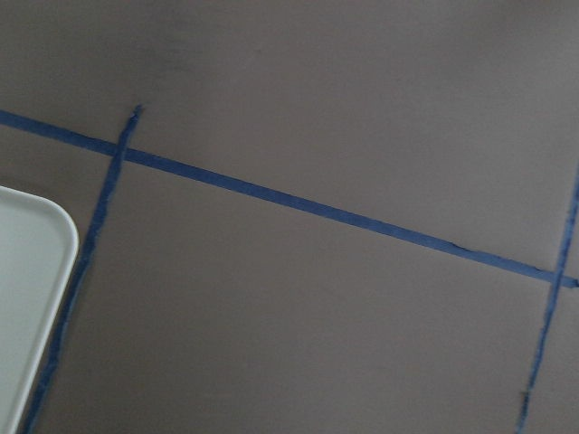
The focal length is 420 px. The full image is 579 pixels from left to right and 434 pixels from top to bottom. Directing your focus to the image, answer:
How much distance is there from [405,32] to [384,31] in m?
0.02

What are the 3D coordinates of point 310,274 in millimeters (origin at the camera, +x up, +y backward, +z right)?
(-50, -383, 19)

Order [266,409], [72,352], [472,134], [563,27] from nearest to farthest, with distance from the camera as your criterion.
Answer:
[72,352], [266,409], [472,134], [563,27]

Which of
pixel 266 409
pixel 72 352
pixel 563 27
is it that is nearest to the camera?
pixel 72 352

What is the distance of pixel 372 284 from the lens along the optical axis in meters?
0.39

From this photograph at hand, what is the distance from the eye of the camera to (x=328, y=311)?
15.03 inches

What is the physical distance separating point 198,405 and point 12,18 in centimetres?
33.9

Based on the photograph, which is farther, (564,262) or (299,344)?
(564,262)

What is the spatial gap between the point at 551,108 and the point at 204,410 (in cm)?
44.9

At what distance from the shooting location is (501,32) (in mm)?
421

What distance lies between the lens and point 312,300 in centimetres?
38.2

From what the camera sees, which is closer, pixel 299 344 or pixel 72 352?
pixel 72 352

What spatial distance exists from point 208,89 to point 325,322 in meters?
0.24

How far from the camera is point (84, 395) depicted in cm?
33.4

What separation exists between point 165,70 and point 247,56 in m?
0.07

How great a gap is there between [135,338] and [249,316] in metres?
0.10

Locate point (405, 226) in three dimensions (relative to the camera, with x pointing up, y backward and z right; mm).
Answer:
(-7, -392, 108)

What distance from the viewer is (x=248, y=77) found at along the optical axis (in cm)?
38.8

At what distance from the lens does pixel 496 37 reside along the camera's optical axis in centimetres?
41.9

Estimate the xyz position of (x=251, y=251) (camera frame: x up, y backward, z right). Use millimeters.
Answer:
(-29, -383, -35)

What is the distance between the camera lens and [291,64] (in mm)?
387

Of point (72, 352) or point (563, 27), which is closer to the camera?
point (72, 352)

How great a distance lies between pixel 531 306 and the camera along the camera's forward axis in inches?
16.37
